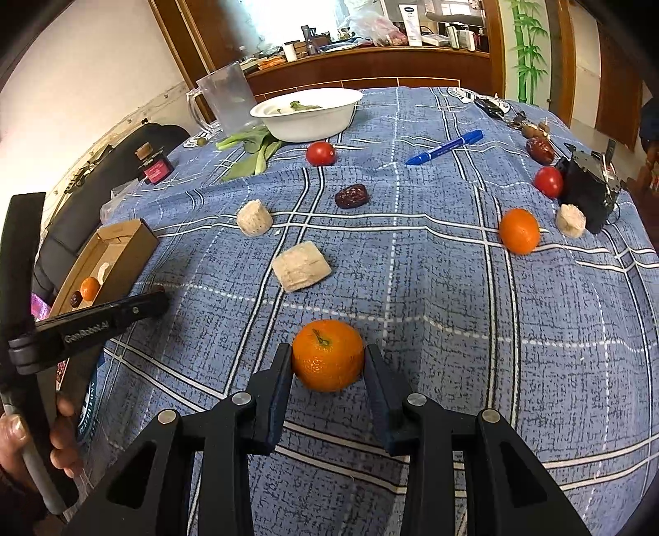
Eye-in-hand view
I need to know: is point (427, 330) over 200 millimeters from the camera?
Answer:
No.
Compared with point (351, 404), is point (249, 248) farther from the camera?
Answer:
Yes.
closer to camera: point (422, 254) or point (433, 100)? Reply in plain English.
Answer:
It's point (422, 254).
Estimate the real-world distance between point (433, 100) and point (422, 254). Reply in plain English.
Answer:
I'd say 346 millimeters.
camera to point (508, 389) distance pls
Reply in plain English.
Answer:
It's 98 millimeters away.
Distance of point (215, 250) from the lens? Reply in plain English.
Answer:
Depth: 211 millimeters.
